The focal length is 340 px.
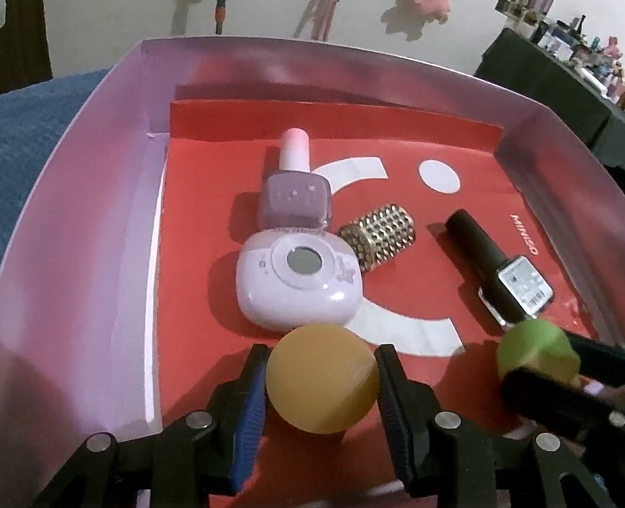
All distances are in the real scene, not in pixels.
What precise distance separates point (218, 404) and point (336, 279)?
6.7 centimetres

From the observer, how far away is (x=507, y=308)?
0.506ft

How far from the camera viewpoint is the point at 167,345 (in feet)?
0.405

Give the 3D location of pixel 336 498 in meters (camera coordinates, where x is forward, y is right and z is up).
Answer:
(0.099, 0.008, -0.087)

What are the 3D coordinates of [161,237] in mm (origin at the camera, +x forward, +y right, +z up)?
(154, -73, 9)

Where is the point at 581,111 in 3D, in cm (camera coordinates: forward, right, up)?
(82.3, 90.9, 49.9)

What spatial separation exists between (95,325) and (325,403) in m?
0.088

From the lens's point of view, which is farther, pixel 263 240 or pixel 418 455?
pixel 263 240

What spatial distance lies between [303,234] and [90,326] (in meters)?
0.091

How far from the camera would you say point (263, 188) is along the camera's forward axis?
162 millimetres

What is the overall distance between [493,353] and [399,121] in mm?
165

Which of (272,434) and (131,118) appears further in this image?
(131,118)

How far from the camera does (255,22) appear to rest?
1011 mm

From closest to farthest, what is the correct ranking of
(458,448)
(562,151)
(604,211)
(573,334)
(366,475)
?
(458,448)
(366,475)
(573,334)
(604,211)
(562,151)

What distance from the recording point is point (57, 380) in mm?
74

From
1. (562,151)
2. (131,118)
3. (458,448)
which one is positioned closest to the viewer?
(458,448)

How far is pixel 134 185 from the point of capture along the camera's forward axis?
166mm

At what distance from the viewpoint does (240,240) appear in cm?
16.2

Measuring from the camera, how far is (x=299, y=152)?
0.604 feet

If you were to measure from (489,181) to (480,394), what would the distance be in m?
0.169

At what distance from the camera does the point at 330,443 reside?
0.368 feet

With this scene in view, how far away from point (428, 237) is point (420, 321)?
58 mm

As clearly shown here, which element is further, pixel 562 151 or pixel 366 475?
pixel 562 151
